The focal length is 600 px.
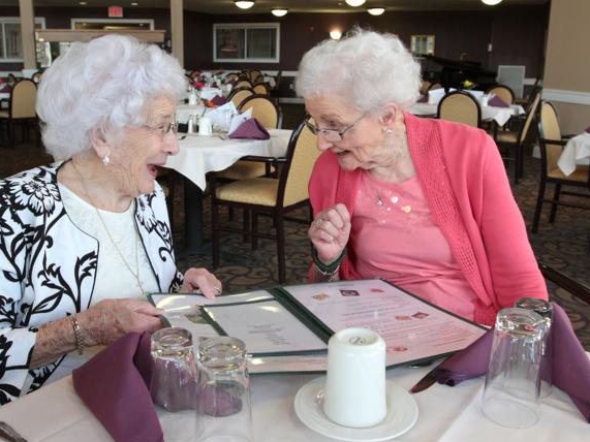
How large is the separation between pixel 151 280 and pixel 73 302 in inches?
8.5

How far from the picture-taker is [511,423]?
0.87 metres

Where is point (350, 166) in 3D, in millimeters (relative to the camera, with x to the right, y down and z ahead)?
(149, -146, 1623)

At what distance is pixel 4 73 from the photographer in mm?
16778

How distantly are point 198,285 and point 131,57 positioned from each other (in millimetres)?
541

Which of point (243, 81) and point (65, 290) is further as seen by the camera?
point (243, 81)

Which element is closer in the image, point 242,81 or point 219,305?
point 219,305

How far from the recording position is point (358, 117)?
155 centimetres

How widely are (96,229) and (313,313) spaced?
0.57 metres

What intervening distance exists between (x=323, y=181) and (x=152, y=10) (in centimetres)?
1678

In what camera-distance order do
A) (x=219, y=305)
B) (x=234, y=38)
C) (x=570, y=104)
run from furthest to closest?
1. (x=234, y=38)
2. (x=570, y=104)
3. (x=219, y=305)

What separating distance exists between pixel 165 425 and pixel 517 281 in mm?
1014

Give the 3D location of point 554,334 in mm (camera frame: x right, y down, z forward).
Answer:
(409, 178, 977)

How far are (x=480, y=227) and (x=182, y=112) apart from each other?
448 centimetres

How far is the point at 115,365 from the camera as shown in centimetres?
86

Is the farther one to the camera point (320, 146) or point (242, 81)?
point (242, 81)

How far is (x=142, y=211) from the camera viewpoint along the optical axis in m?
1.50

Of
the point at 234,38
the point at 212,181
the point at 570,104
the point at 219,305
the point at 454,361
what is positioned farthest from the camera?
the point at 234,38

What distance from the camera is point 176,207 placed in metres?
5.47

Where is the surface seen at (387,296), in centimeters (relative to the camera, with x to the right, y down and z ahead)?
(19, 16, 125)

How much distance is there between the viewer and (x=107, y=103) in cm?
132

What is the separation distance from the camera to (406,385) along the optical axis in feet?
3.17

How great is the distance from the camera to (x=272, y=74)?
18.0 metres
